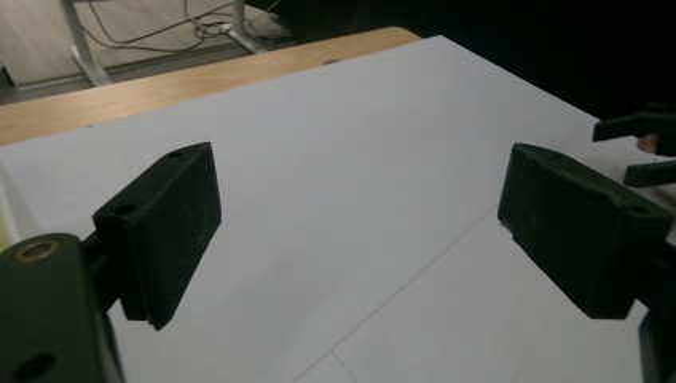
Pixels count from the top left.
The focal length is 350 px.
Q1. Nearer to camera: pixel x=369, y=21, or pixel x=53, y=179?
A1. pixel x=53, y=179

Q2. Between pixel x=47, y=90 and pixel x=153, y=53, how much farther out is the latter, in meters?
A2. 0.36m farther.

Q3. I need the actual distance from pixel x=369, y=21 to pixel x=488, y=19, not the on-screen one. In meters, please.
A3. I get 0.67m.

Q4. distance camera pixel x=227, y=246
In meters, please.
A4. I'd say 0.26m.

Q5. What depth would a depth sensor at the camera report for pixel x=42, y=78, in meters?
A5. About 1.47m.

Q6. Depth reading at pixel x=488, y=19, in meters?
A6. 1.15m.

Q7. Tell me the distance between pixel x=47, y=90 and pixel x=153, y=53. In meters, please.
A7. Close to 0.53m.

